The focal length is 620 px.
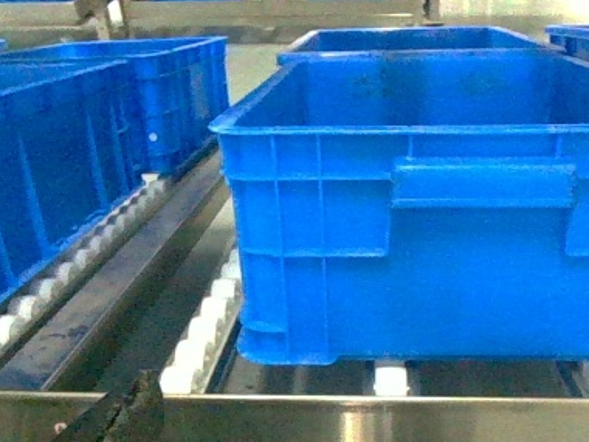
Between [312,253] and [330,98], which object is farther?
[330,98]

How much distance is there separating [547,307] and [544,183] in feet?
0.306

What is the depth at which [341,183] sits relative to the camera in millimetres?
369

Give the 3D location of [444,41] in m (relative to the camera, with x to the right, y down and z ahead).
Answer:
(0.265, -0.316, 1.111)

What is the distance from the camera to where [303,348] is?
420 millimetres

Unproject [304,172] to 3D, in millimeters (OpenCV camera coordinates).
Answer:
(6, -28, 370)

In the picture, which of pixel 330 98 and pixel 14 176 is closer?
pixel 14 176

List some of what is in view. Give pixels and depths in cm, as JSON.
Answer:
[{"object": "crate", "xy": [479, 205], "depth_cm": 35.0}]

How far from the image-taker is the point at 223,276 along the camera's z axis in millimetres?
598

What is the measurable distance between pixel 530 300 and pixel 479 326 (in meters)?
0.037

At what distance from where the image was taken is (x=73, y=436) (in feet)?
0.275

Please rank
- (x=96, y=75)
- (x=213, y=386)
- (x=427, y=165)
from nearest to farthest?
(x=427, y=165), (x=213, y=386), (x=96, y=75)

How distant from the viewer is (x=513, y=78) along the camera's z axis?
0.745 metres

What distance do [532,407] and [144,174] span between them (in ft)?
2.235

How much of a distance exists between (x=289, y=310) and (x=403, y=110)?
1.426ft

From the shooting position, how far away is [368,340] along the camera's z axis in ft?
1.351

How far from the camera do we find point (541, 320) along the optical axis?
393 millimetres

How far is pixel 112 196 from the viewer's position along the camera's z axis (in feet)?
2.563
